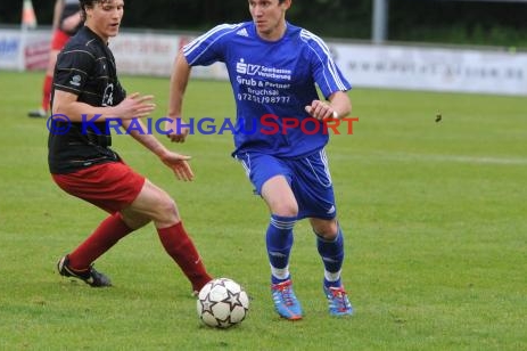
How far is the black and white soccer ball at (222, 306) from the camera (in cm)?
1240.6
